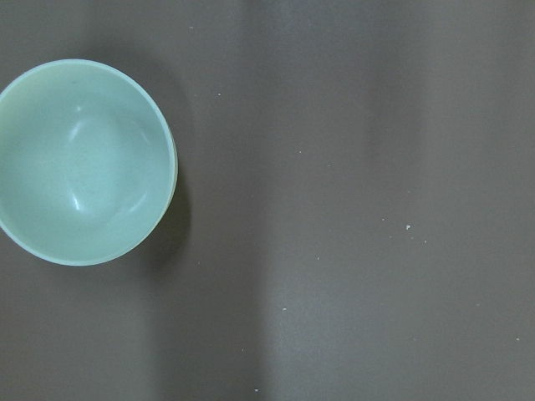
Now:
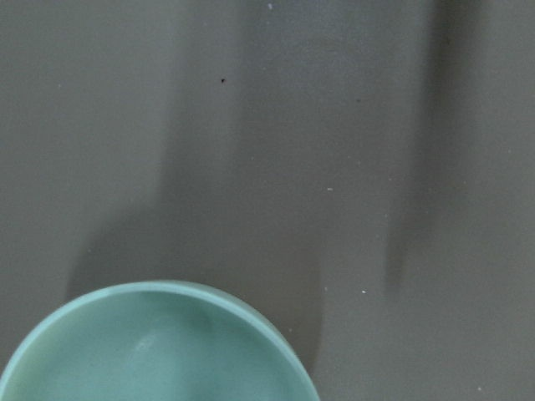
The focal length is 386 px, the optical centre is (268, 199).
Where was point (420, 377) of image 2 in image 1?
[260, 147]
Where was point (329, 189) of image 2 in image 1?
[190, 25]
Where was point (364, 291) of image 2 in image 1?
[218, 95]
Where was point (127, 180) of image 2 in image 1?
[60, 34]
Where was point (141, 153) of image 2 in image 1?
[68, 15]
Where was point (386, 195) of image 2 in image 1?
[227, 25]
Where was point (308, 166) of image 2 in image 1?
[175, 12]
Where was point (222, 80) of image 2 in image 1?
out of view
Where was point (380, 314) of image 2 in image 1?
[231, 107]
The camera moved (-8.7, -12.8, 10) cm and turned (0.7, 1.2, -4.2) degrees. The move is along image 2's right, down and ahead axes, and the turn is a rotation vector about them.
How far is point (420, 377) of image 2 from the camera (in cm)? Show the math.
In image 1: (260, 147)
Lens distortion: small
With the camera's turn undone = (260, 147) rotated by (-0.7, -1.2, 4.2) degrees = (256, 151)
Disparity in y = 151 - 377 = -226 px
Pixels from centre = 151 - 199 = -48 px
Depth = (focal length * move down - pixels from centre * move ahead) / disparity = (386 * (-12.8) - (-48) * 10) / (-226) = (-4940.8 - (-480)) / (-226) = -4460.8 / (-226) = 19.7 cm
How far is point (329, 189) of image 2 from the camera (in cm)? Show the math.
In image 1: (190, 25)
Lens distortion: small
With the camera's turn undone = (190, 25) rotated by (-0.7, -1.2, 4.2) degrees = (195, 24)
Disparity in y = 24 - 189 = -165 px
Pixels from centre = 24 - 199 = -175 px
Depth = (focal length * move down - pixels from centre * move ahead) / disparity = (386 * (-12.8) - (-175) * 10) / (-165) = (-4940.8 - (-1750)) / (-165) = -3190.8 / (-165) = 19.3 cm
